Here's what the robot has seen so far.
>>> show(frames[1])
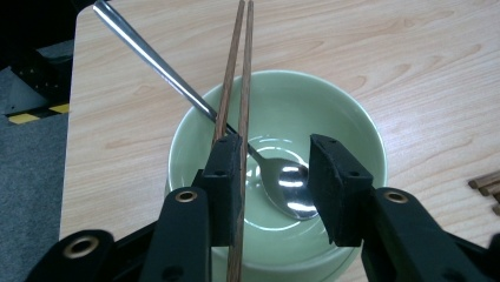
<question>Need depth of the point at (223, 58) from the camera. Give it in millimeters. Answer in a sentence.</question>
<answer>Relative to the camera, the point at (223, 58) sits at a depth of 281 millimeters.</answer>
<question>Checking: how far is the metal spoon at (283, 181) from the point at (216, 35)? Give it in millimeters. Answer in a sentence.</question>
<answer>The distance separating the metal spoon at (283, 181) and the point at (216, 35) is roughly 208 millimeters.</answer>
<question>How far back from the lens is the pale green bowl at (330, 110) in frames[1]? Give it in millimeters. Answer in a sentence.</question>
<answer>Seen from the camera, the pale green bowl at (330, 110) in frames[1] lies at a depth of 173 millimeters.</answer>
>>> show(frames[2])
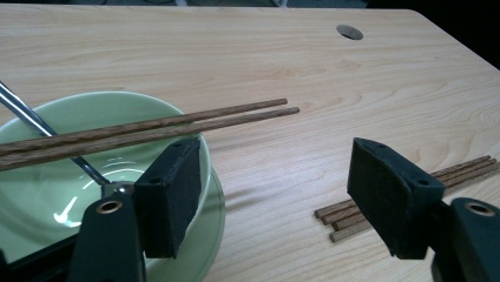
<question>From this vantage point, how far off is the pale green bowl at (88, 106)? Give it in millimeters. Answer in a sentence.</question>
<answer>The camera sees the pale green bowl at (88, 106) at a depth of 168 millimeters.</answer>
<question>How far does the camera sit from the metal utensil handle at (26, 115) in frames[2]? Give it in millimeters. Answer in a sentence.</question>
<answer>The camera sees the metal utensil handle at (26, 115) in frames[2] at a depth of 146 millimeters.</answer>
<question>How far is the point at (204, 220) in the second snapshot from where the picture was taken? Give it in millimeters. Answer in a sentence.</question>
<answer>Looking through the camera, the point at (204, 220) in the second snapshot is about 195 millimeters away.</answer>
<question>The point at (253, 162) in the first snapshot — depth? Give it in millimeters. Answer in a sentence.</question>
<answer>Along the camera's viewing axis, the point at (253, 162) in the first snapshot is 200 millimeters out.</answer>
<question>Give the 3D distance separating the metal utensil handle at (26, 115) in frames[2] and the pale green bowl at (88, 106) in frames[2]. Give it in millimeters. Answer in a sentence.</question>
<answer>The distance separating the metal utensil handle at (26, 115) in frames[2] and the pale green bowl at (88, 106) in frames[2] is roughly 32 millimeters.</answer>
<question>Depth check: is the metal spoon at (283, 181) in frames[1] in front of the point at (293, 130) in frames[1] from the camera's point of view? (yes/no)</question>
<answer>Yes</answer>
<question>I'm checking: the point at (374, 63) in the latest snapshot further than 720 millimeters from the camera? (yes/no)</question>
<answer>No</answer>
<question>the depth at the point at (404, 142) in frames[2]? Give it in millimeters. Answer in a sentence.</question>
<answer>In camera coordinates, the point at (404, 142) in frames[2] has a depth of 298 millimeters.</answer>
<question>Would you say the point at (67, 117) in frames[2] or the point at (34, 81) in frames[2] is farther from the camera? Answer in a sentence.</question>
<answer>Depth comparison of the point at (67, 117) in frames[2] and the point at (34, 81) in frames[2]: the farther is the point at (34, 81) in frames[2].</answer>
